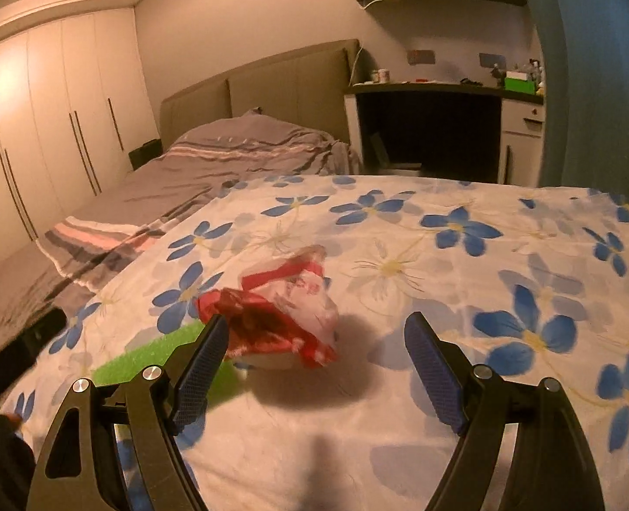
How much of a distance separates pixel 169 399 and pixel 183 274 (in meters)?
0.271

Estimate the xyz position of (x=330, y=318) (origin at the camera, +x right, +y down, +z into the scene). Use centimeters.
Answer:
(0.9, 3.5, 14.9)

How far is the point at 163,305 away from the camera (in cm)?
26.2

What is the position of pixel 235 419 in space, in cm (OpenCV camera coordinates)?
(-5.3, 11.0, 15.1)

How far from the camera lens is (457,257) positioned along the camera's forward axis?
0.247 m

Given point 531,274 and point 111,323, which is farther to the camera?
point 111,323

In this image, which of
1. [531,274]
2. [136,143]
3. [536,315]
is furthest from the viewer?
[136,143]

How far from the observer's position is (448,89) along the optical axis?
889 mm

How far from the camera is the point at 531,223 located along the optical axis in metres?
0.267

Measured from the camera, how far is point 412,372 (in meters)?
0.162

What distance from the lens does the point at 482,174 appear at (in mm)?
1073

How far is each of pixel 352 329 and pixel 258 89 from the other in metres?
1.760

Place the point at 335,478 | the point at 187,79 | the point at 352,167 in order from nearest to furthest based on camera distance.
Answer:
the point at 335,478
the point at 352,167
the point at 187,79

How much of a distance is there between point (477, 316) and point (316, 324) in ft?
0.446

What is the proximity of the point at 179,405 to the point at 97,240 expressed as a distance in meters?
1.057

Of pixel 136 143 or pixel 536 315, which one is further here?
pixel 136 143

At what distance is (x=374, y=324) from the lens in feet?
0.667

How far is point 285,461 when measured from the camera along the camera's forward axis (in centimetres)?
12.5

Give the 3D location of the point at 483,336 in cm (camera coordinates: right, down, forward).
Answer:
(12.7, 6.2, 16.8)

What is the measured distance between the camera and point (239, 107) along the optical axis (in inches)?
62.70

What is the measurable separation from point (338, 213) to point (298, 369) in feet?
0.765

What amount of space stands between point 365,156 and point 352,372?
4.056 feet

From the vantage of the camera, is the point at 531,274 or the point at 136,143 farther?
the point at 136,143
